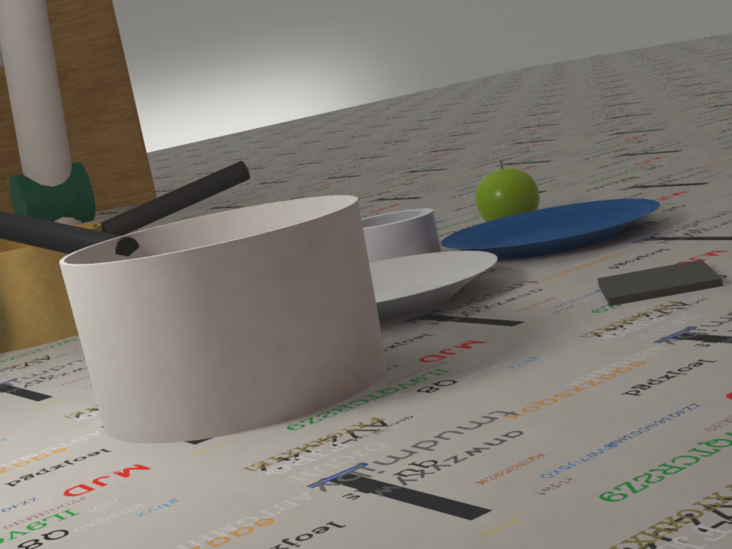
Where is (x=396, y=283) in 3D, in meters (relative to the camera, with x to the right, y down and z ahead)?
(0.027, 0.008, 1.145)

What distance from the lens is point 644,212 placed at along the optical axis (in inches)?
47.31

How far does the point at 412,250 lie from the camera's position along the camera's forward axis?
123.1 centimetres

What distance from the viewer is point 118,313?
778mm

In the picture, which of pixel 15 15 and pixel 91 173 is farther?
pixel 91 173

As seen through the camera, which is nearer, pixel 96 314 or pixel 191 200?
pixel 96 314

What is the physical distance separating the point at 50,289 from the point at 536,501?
0.77m

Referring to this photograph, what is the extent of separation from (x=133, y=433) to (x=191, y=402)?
0.173 ft

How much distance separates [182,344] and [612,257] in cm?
46.0

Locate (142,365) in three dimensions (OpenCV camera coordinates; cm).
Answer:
(-13.5, 5.5, 78.0)

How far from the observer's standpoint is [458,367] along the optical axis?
2.716ft

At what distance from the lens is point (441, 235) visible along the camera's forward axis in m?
1.43

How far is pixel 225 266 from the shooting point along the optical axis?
0.76 metres

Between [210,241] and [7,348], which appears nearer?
[210,241]

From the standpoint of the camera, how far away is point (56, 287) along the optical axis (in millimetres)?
1238

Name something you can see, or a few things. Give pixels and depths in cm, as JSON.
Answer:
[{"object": "tile", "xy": [659, 282], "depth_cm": 93.1}, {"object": "plate", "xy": [551, 228], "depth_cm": 129.0}]

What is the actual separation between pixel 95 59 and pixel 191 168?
1.08 meters

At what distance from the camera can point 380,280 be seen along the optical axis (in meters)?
1.16
